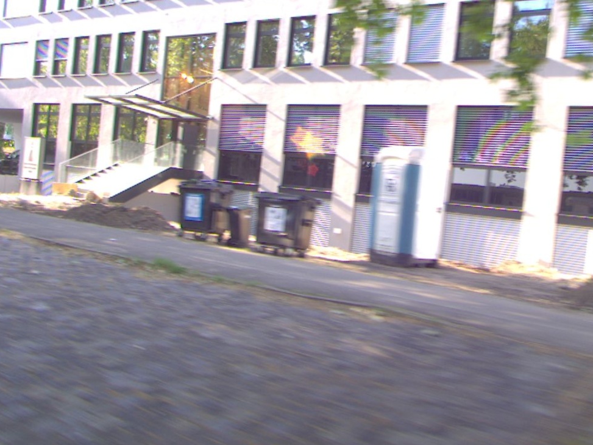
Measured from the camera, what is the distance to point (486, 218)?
59.0 feet

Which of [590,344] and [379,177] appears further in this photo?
[379,177]

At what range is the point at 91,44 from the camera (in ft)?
104

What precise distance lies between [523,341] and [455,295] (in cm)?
272

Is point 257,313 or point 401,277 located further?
point 401,277

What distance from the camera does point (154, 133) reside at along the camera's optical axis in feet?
93.2

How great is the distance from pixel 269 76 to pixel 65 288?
17.3 metres

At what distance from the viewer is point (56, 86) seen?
33.7m

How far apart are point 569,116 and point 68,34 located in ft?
86.3

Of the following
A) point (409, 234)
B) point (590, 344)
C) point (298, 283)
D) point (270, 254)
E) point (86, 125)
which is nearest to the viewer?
point (590, 344)

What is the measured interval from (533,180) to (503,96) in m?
10.1

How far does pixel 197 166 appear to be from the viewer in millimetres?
26209

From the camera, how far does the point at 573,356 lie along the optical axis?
560 cm

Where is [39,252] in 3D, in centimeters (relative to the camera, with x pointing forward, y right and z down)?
(1086, -419, 48)

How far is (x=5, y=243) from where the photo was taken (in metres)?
11.5

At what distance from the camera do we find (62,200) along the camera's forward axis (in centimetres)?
2244

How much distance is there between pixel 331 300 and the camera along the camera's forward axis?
24.9ft

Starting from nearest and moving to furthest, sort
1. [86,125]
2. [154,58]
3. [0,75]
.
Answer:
[154,58] < [86,125] < [0,75]

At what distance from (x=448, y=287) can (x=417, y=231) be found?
81.4 inches

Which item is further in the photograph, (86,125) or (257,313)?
(86,125)

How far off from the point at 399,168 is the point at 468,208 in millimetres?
7514

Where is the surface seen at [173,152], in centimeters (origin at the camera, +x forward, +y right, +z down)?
(2796, -530, -298)

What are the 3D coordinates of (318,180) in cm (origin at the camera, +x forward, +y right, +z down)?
(2243, 86, -151)
